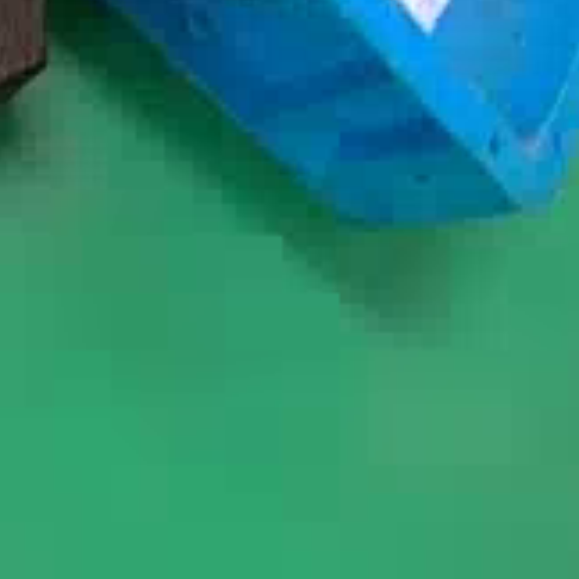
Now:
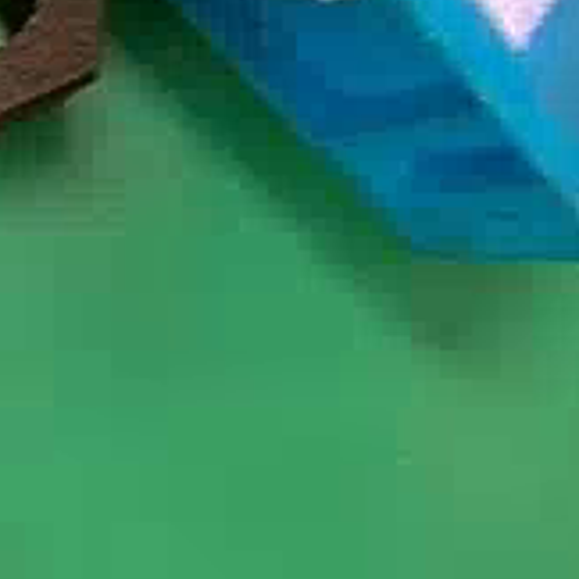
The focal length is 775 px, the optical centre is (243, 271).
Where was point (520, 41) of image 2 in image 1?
[428, 24]
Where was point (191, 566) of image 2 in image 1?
[159, 526]
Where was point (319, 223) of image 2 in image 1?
[257, 200]
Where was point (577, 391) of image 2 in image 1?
[505, 346]
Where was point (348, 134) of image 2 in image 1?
[277, 113]
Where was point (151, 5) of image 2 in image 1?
[88, 4]
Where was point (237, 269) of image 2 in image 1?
[183, 246]
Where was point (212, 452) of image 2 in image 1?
[172, 417]
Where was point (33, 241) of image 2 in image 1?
out of view
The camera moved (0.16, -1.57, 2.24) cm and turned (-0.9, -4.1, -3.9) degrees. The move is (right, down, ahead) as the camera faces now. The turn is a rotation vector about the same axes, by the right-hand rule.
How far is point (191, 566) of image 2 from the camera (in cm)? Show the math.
Match in image 1: (159, 526)
Lens distortion: small
Without the rotation = (159, 526) rotated by (0.9, 4.1, 3.9) degrees = (198, 507)
Shift in y = 507 - 566 = -59 px
Pixels from centre = 507 - 271 = 236 px
Depth = (focal length * move down - pixels from centre * move ahead) / shift = (775 * (-1.57) - 236 * 2.24) / (-59) = (-1216.75 - 528.64) / (-59) = -1745.39 / (-59) = 29.6 cm
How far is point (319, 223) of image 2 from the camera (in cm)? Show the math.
Match in image 1: (257, 200)
Lens distortion: small
Without the rotation = (257, 200) rotated by (0.9, 4.1, 3.9) degrees = (318, 190)
Shift in y = 190 - 223 = -33 px
Pixels from centre = 190 - 271 = -81 px
Depth = (focal length * move down - pixels from centre * move ahead) / shift = (775 * (-1.57) - (-81) * 2.24) / (-33) = (-1216.75 - (-181.44)) / (-33) = -1035.31 / (-33) = 31.4 cm
